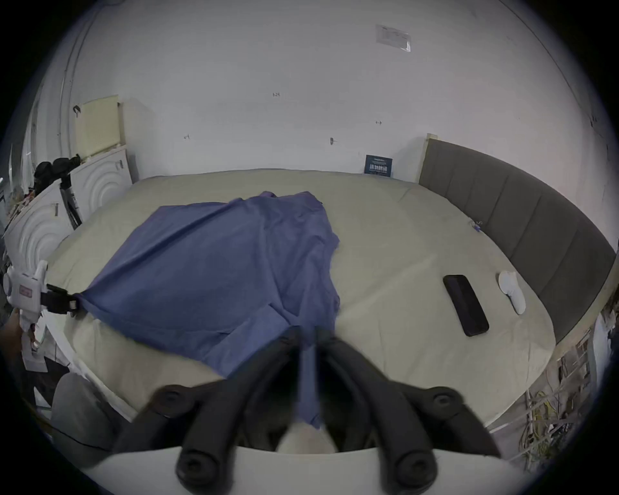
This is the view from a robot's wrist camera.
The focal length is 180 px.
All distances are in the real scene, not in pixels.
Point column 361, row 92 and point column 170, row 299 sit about 1.24 meters from each other.
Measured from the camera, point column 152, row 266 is 0.32 meters away.
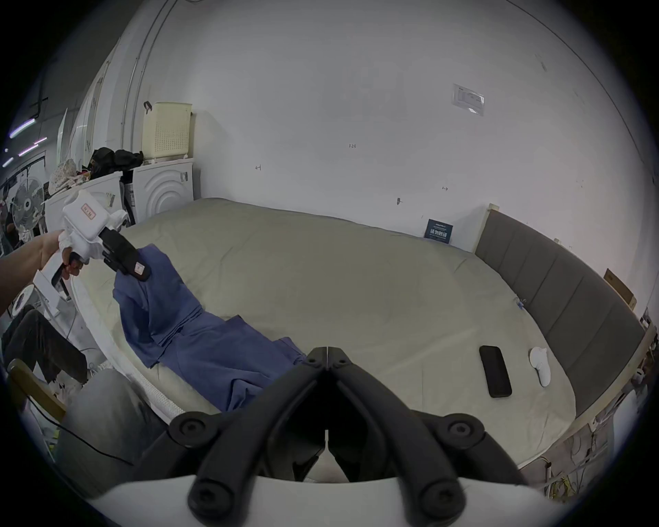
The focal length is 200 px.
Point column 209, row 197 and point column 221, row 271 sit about 1.29 meters from each other.
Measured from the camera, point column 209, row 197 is 1.42 meters away.
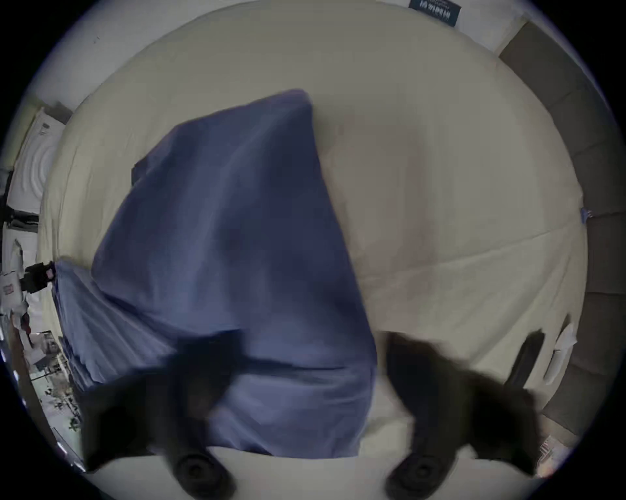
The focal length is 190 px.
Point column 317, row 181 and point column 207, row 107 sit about 0.13 meters from each other.
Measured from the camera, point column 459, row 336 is 0.11 meters away.
